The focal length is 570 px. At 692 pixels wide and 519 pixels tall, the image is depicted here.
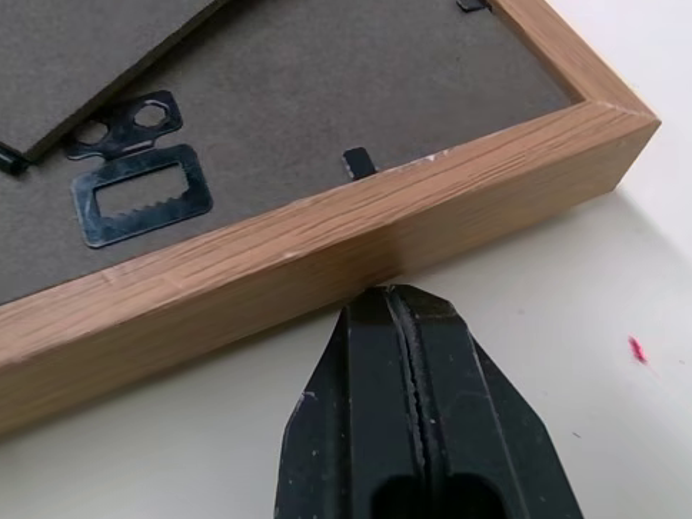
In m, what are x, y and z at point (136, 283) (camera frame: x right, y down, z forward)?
(-0.029, 0.003, 0.079)

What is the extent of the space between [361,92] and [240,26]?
1.21 inches

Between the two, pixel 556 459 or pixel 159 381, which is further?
pixel 159 381

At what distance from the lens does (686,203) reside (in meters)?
0.121

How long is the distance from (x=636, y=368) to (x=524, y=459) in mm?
53

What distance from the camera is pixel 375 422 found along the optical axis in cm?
6.2

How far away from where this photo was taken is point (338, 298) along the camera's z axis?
0.316 ft

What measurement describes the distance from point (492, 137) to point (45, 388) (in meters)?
0.080

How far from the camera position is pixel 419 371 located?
2.71 inches

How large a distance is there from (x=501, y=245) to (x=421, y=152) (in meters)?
0.032

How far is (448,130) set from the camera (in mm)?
99

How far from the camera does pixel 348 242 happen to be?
8.4 cm

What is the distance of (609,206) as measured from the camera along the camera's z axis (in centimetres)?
12.1

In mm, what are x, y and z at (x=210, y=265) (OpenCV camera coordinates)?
(-19, 1, 80)

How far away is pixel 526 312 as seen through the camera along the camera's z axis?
10.8 cm

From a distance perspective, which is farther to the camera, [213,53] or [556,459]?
[213,53]

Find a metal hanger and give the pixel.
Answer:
(142, 192)
